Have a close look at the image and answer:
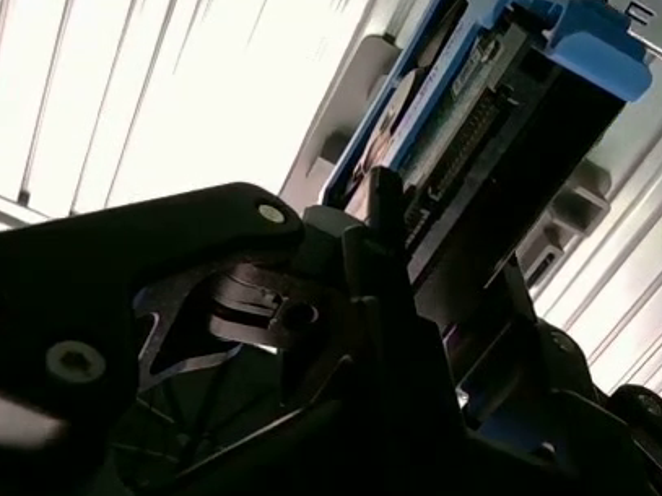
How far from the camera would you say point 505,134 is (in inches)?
4.88

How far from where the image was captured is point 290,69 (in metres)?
0.453

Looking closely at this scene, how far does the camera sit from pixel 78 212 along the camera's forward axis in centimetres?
52.7

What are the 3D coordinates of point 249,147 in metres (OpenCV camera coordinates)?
(-0.059, -0.074, 0.484)

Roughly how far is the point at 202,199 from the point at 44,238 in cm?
2.7

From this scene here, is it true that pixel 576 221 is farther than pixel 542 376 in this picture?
Yes

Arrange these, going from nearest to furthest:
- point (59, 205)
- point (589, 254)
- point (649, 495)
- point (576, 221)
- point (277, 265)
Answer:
1. point (649, 495)
2. point (277, 265)
3. point (576, 221)
4. point (589, 254)
5. point (59, 205)

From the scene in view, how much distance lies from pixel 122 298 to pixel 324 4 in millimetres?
386

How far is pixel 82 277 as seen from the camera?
8.3 cm

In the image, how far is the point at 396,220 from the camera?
0.126m

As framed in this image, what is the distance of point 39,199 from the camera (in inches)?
20.64

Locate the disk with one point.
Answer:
[514, 106]

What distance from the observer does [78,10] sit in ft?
1.484

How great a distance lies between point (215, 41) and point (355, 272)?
1.254 ft

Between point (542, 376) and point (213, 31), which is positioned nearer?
point (542, 376)

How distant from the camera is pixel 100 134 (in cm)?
49.3

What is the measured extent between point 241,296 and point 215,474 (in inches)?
1.62

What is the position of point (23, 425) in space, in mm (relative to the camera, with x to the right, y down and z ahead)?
(-31, 18, 66)
